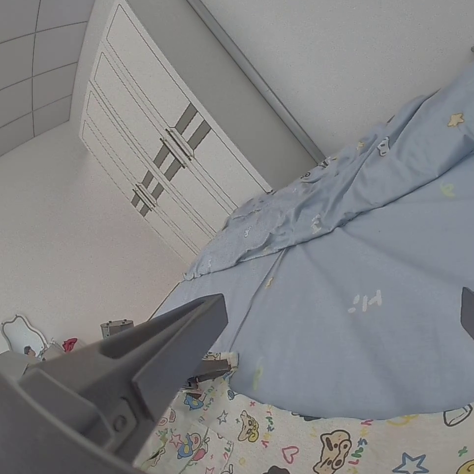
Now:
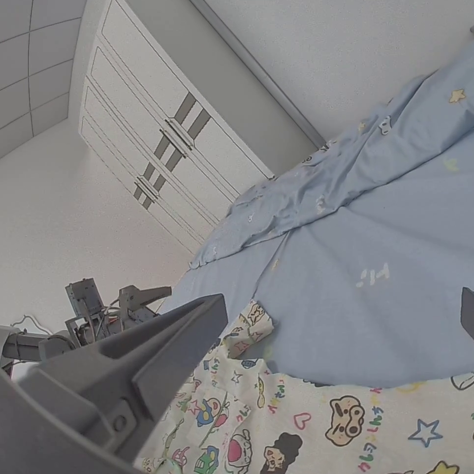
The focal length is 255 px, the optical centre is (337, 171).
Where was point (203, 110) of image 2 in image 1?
[203, 121]
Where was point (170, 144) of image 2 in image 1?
[170, 153]
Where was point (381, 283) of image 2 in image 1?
[373, 309]
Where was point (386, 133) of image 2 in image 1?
[384, 154]
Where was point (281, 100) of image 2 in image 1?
[282, 114]
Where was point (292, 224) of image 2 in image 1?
[287, 242]
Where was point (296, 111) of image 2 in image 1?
[296, 126]
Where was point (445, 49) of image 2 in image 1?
[446, 68]
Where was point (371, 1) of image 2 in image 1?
[374, 18]
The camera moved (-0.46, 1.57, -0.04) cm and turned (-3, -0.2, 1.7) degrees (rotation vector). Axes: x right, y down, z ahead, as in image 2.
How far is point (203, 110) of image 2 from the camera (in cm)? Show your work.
In image 1: (203, 121)
Lens distortion: too large to triangulate
Estimated depth: about 125.3 cm
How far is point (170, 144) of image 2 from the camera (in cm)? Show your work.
In image 1: (170, 153)
Lens distortion: too large to triangulate
Estimated depth: about 145.4 cm
